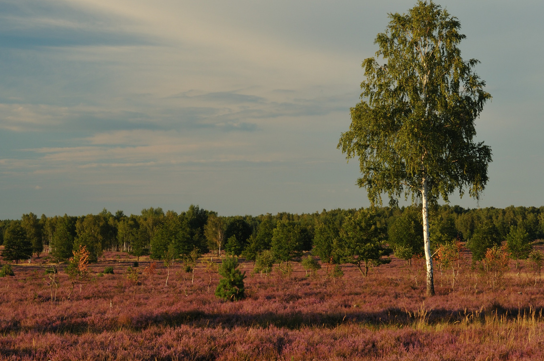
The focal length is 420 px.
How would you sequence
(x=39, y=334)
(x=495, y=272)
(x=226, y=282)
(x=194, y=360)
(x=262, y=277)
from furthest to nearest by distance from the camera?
(x=262, y=277) → (x=495, y=272) → (x=226, y=282) → (x=39, y=334) → (x=194, y=360)

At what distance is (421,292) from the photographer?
22.2m

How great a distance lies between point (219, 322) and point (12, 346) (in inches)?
245

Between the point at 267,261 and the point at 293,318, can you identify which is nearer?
the point at 293,318

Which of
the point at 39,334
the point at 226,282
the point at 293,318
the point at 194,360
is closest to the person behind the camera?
the point at 194,360

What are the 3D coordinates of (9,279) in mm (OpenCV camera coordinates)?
(-25759, 9746, 38911)

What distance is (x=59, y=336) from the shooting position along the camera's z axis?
10.9 meters

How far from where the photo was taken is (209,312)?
51.2 feet

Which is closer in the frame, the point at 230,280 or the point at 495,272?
the point at 230,280

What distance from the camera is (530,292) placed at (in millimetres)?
21088

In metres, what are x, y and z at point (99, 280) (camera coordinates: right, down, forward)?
(-15.44, 8.95, 35.92)

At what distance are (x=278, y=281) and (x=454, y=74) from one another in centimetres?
1786

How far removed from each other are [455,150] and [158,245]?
58615 millimetres

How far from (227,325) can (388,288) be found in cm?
1286

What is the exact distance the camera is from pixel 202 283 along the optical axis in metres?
32.7

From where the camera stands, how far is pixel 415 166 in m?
21.0

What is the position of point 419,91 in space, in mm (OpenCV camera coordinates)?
(7690, -4678, 22540)

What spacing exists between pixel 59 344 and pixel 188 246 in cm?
5661

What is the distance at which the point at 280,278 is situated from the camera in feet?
108

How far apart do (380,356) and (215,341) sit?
3885 millimetres

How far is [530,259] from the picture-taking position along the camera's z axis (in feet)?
171

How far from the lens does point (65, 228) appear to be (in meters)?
76.8

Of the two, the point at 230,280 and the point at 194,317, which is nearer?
the point at 194,317
